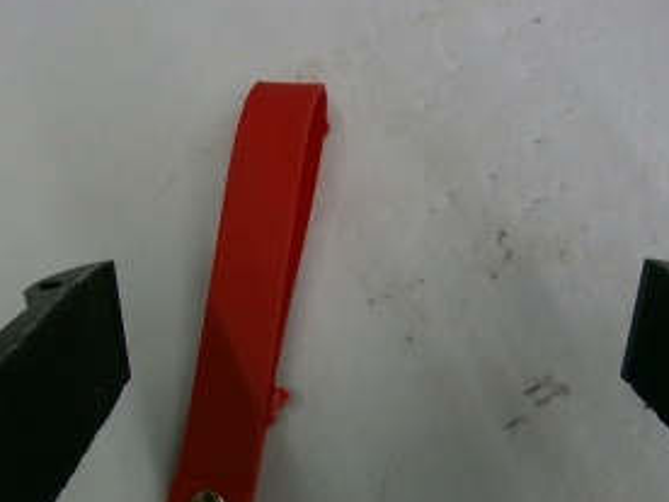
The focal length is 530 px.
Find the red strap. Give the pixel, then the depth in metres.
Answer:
(258, 297), 0.112 metres

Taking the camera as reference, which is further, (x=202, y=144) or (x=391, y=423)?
(x=202, y=144)

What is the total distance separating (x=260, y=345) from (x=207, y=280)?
0.082 ft

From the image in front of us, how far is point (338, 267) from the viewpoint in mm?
125

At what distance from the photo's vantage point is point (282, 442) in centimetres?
11.4

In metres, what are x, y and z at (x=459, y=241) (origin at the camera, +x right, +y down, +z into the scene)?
(0.029, -0.002, 0.125)

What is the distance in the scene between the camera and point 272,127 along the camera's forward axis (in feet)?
0.392

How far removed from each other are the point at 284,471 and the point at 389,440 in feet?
0.076

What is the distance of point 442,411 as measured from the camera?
114mm

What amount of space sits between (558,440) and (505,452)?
0.038ft

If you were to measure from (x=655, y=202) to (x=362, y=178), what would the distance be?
6.9cm

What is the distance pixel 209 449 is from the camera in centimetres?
10.7

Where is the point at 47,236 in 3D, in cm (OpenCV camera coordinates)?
(-7.3, -0.4, 13.1)

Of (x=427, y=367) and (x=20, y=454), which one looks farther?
(x=427, y=367)

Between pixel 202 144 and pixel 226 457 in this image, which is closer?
pixel 226 457

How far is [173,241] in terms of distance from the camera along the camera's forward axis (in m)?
0.129

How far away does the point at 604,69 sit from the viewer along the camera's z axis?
13.8 cm

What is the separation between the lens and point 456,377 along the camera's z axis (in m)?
0.116
